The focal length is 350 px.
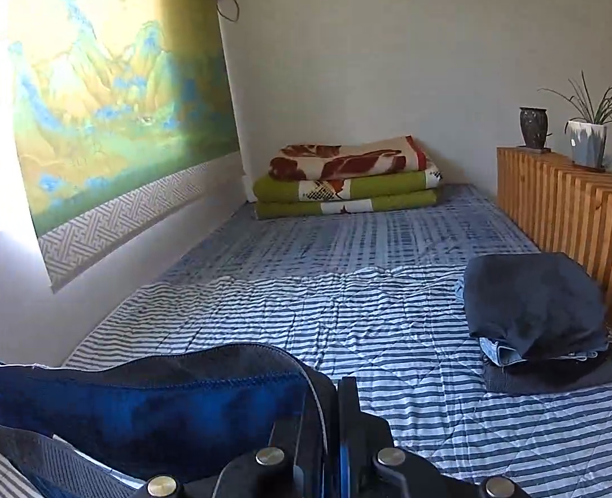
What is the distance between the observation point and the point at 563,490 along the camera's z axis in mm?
270

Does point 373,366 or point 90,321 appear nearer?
point 373,366

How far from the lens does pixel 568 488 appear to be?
10.59 inches

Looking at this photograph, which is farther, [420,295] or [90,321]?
[90,321]

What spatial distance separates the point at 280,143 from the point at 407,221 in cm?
96.6

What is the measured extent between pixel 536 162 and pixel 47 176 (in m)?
1.466

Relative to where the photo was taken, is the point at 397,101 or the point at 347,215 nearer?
the point at 347,215

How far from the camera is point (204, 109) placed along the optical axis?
161.3cm

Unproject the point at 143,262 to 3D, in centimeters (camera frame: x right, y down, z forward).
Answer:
(-60.4, 3.5, 120.0)

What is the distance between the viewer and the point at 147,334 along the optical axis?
85.5cm

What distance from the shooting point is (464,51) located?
1.566 meters

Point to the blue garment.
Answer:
(149, 408)

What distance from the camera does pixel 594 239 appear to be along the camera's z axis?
2.033ft

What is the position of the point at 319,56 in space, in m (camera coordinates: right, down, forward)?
(0.058, -1.092, 1.754)

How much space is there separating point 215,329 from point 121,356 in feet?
0.870

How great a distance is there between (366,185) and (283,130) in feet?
2.307

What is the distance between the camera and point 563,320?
1.367 feet

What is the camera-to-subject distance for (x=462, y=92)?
1656 millimetres
